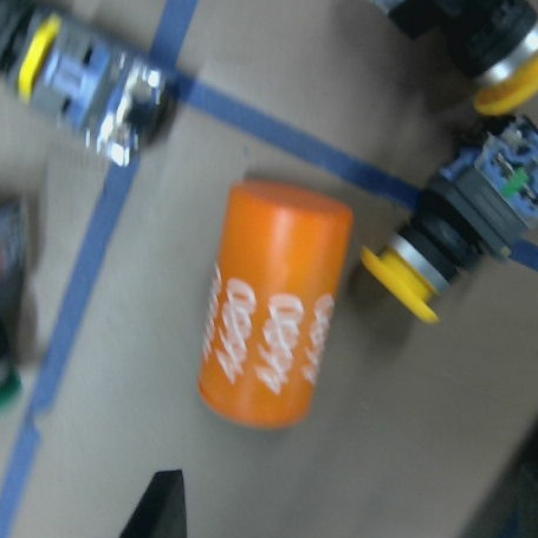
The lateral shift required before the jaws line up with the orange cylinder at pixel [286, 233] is 19 millimeters to the left.
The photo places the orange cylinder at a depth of 183 millimeters.
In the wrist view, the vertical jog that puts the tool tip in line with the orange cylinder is 71 millimeters up.
